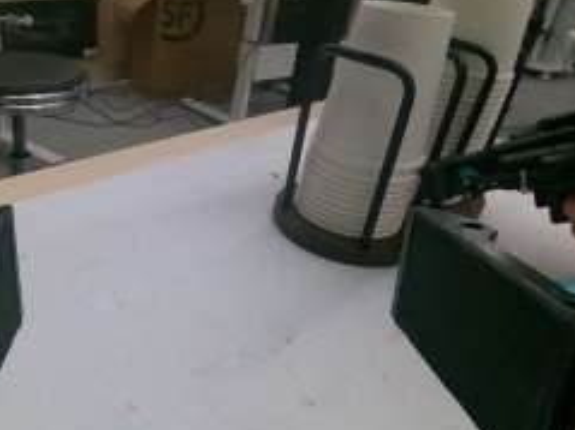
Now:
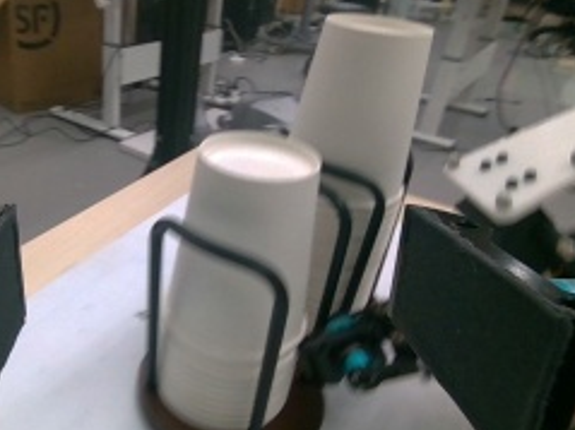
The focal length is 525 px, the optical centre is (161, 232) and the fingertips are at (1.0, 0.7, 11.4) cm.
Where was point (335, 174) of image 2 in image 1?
[460, 46]
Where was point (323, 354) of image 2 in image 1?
[440, 171]
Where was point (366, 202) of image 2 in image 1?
[481, 73]
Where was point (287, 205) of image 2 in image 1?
[427, 35]
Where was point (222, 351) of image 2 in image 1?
[354, 161]
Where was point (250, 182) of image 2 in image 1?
[399, 13]
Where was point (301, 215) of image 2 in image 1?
[437, 45]
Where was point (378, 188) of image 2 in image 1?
[493, 63]
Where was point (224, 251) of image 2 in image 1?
[372, 57]
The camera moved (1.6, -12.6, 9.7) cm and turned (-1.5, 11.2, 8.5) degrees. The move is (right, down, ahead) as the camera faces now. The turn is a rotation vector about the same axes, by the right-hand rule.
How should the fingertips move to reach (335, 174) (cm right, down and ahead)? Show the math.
In image 1: (460, 46)
Lens distortion: small
Without the rotation = (460, 46) rotated by (1.5, -11.2, -8.5) degrees = (310, 14)
Shift in y = 14 - 174 = -160 px
Pixels from centre = 14 - 232 = -218 px
Depth = (focal length * move down - pixels from centre * move ahead) / shift = (525 * (-12.6) - (-218) * 9.7) / (-160) = (-6615 - (-2114.6)) / (-160) = -4500.4 / (-160) = 28.1 cm
Right of the camera = (x - centre x) * depth / focal length = (335 - 161) * 28.1 / 525 = 9.3 cm
Down from the camera = (y - centre y) * depth / focal length = (174 - 232) * 28.1 / 525 = -3.1 cm
Offset = (right, down, depth) - fingertips = (9.3, -3.1, 28.1) - (1.0, 0.7, 11.4) = (8.3, -3.8, 16.7) cm
Between the fingers? no
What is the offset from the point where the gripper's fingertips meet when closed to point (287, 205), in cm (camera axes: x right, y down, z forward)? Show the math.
In image 1: (427, 35)
Lens distortion: small
Without the rotation = (427, 35) rotated by (1.5, -11.2, -8.5) degrees = (281, 6)
Shift in y = 6 - 205 = -199 px
Pixels from centre = 6 - 232 = -226 px
Depth = (focal length * move down - pixels from centre * move ahead) / shift = (525 * (-12.6) - (-226) * 9.7) / (-199) = (-6615 - (-2192.2)) / (-199) = -4422.8 / (-199) = 22.2 cm
Right of the camera = (x - centre x) * depth / focal length = (287 - 161) * 22.2 / 525 = 5.3 cm
Down from the camera = (y - centre y) * depth / focal length = (205 - 232) * 22.2 / 525 = -1.1 cm
Offset = (right, down, depth) - fingertips = (5.3, -1.1, 22.2) - (1.0, 0.7, 11.4) = (4.3, -1.8, 10.8) cm
Between the fingers? no
